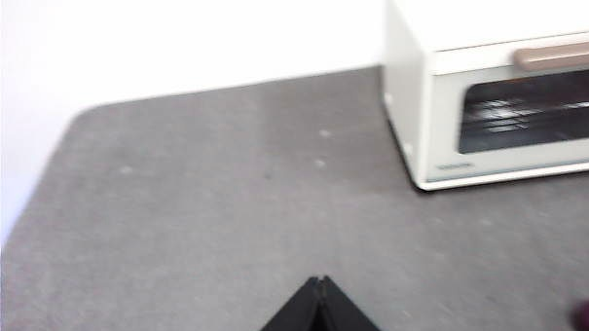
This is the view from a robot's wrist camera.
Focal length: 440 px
Looking through the wrist camera, the vertical separation between the gripper's forward line and the beige handle @ (539, 60) is 5.1 cm up.
The beige handle @ (539, 60) lies ahead of the gripper tips, along the gripper axis, by 30.5 cm.
Centering the tool tip on the beige handle @ (539, 60) calls for a sideways translation of 19.3 cm to the right.
